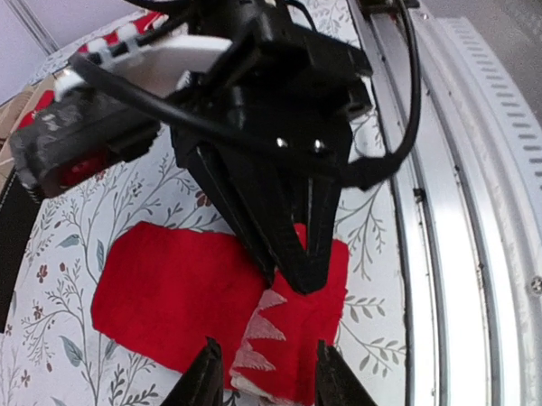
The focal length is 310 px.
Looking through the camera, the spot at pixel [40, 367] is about 6.5 inches away.
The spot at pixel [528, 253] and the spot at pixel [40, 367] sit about 13.3 inches from each other.
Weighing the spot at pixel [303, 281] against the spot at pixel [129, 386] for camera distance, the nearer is the spot at pixel [303, 281].
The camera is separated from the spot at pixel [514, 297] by 4.8 inches.
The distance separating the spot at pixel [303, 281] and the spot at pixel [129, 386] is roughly 5.0 inches.
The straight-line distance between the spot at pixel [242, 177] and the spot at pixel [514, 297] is 6.0 inches.
